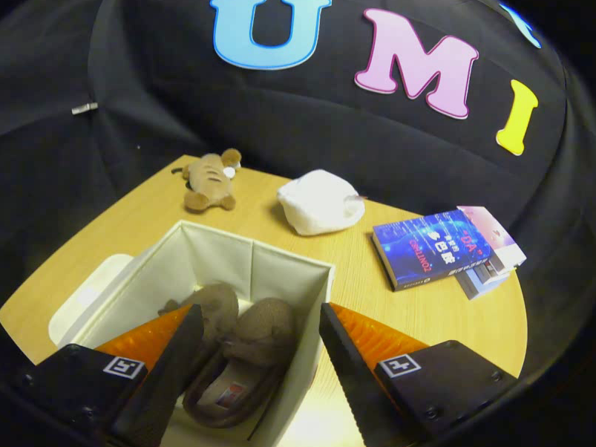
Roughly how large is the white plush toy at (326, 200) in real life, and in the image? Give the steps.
Physical size ≈ 15.1 cm
Opposite edges: (286, 218), (354, 188)
Apparent size = √((354 - 286)² + (218 - 188)²) = 74 px
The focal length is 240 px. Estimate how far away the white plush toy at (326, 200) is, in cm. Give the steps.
Depth = focal length · physical size / apparent size = 240 · 15.1 / 74 = 49.0 cm
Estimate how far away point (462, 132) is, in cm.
49.7
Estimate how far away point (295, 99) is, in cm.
58.9
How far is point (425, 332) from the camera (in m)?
0.313
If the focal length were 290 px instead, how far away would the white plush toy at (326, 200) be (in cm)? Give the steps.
Depth = focal length · physical size / apparent size = 290 · 15.1 / 74 = 59.2 cm
